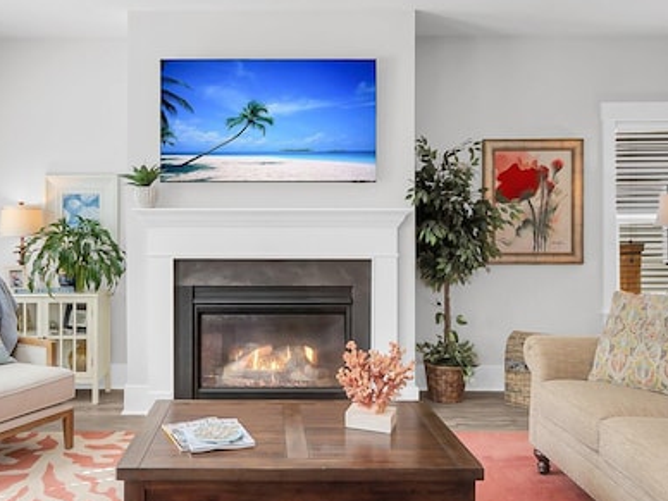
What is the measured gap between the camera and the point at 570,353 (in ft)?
11.4

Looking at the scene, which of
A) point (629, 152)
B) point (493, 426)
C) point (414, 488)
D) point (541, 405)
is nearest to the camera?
point (414, 488)

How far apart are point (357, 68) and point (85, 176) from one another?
215 cm

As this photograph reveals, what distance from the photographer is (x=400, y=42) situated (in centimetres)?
441

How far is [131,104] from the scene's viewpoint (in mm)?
4283

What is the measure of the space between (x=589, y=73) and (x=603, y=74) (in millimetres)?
101

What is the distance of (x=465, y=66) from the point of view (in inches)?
200

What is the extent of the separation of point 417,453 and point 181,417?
98 centimetres

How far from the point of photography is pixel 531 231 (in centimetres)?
514

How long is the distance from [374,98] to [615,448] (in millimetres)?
2543

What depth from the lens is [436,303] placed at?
504 centimetres

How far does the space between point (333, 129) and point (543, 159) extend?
1.69 meters

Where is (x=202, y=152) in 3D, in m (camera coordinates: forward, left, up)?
(4.36, 0.87, 0.64)

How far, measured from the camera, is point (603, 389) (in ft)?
10.3

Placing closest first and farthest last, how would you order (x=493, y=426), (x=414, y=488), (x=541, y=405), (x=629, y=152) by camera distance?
1. (x=414, y=488)
2. (x=541, y=405)
3. (x=493, y=426)
4. (x=629, y=152)

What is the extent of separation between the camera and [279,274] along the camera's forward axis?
439 centimetres

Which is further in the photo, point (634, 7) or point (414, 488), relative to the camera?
point (634, 7)

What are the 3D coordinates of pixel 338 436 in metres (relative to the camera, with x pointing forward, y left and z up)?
(2.58, -0.01, -0.69)

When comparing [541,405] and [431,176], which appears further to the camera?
[431,176]

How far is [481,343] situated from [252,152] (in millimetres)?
2215

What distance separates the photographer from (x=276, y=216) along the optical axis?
431cm

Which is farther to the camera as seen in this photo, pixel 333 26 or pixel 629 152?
pixel 629 152

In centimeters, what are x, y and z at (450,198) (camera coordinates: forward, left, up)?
(455, -75, 34)
